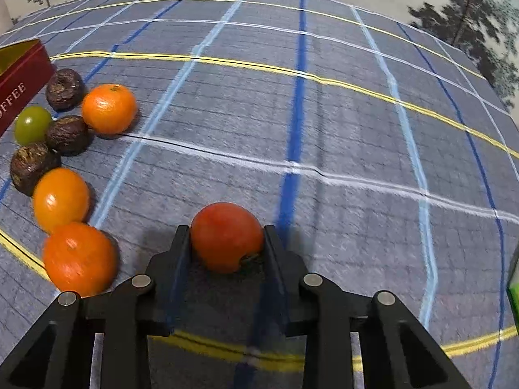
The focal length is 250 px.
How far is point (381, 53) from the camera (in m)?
0.256
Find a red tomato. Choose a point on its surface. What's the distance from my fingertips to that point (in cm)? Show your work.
Where the fingertips would meet: at (226, 237), depth: about 12.9 cm
Red tomato: at (226, 237), depth: about 9.9 cm
Forward = object depth - fingertip depth = 9.9 - 12.9 = -3.0 cm
Right of the fingertips: about 0.0 cm
Down from the fingertips: about -0.9 cm
Total distance = sqrt(forward^2 + right^2 + down^2) = sqrt((-3.0)^2 + 0.0^2 + (-0.9)^2) = 3.1 cm
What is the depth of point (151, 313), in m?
0.064
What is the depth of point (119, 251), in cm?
12.4
